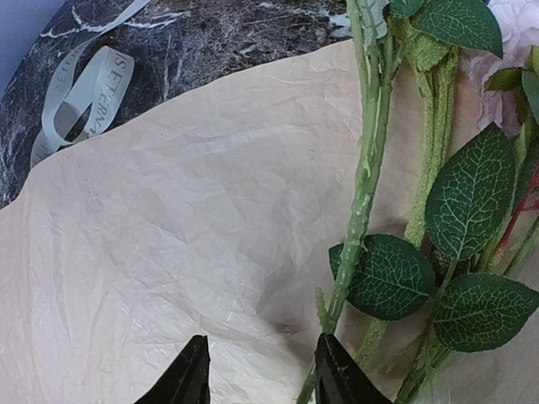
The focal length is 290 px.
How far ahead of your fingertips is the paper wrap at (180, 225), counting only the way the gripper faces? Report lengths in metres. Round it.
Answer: about 0.06 metres
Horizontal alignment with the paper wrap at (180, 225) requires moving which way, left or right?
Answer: left
